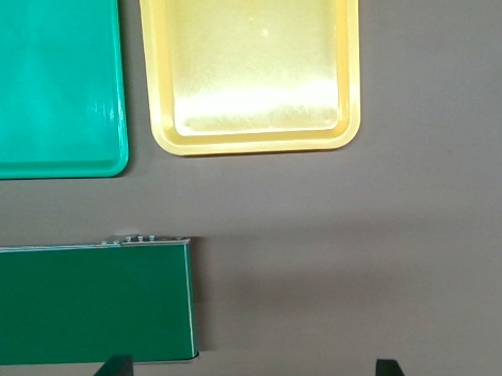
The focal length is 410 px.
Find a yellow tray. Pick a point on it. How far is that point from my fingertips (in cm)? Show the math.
Where the fingertips would meet: pixel (257, 369), depth ≈ 16.4 cm
Yellow tray: pixel (251, 58), depth ≈ 53.2 cm
Ahead = object depth − fingertip depth = 53.2 − 16.4 = 36.8 cm
Right of the fingertips ≈ -3.3 cm
Down from the fingertips ≈ -26.8 cm
Straight-line distance = √(ahead² + right² + down²) = √(36.8² + (-3.3)² + (-26.8)²) = 45.6 cm
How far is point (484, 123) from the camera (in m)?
0.55
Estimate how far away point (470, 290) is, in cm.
58.0
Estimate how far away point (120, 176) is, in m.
0.56
